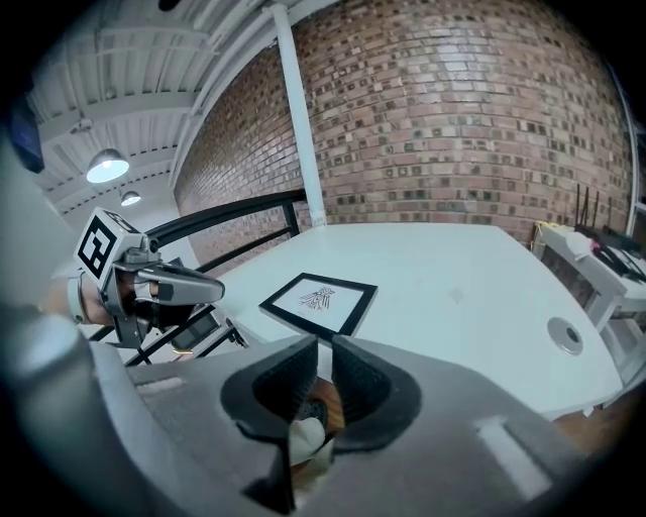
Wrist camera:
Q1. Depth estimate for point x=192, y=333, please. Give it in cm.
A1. 189.5 cm

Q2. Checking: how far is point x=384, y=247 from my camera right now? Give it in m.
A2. 0.390 m

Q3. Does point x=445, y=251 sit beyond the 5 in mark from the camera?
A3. yes

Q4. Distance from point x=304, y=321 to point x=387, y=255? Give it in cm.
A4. 24.9 cm

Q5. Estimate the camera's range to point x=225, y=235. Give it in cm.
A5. 184.6 cm

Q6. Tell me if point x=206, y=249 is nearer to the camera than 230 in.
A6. yes

